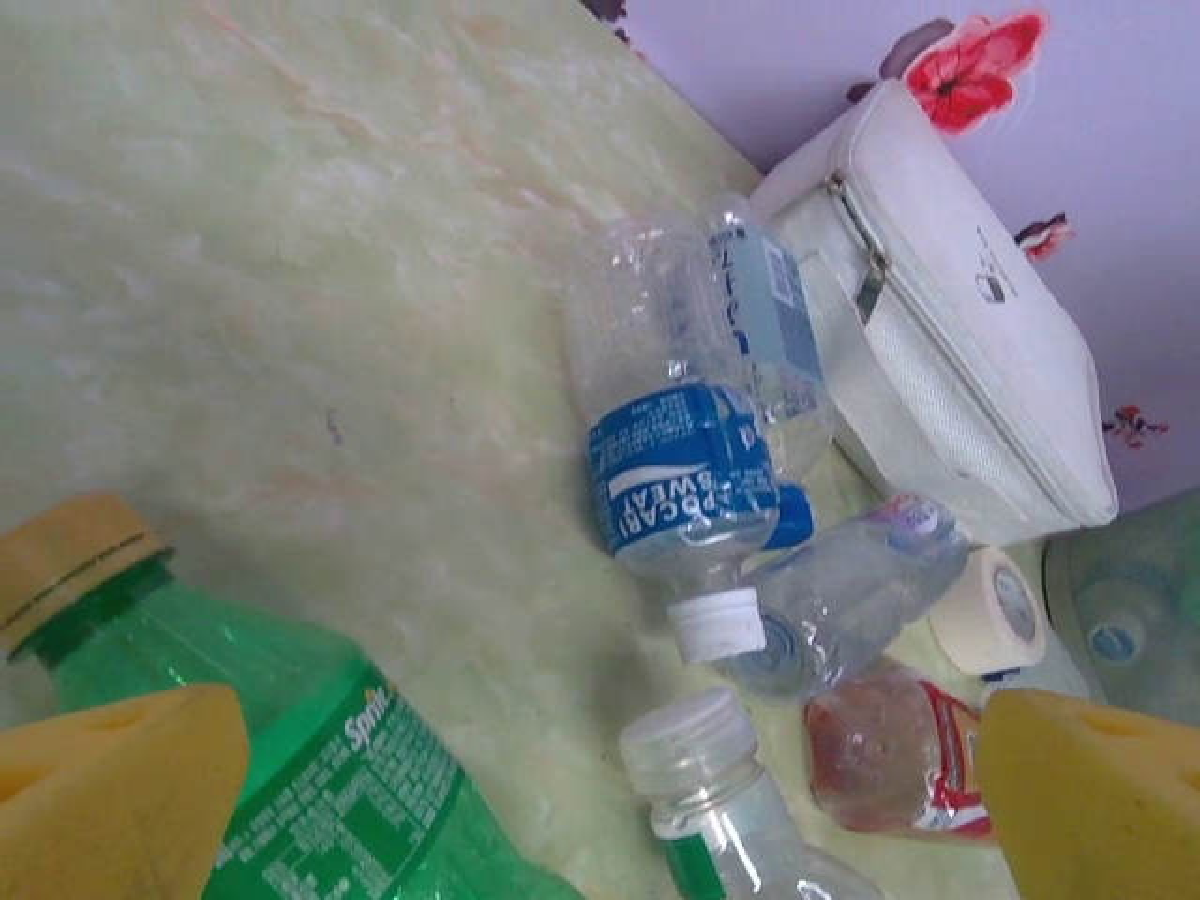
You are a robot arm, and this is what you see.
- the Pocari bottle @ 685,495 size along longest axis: 15.9 centimetres
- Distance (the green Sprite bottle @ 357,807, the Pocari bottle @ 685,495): 13.9 centimetres
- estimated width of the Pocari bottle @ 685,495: 6.2 centimetres
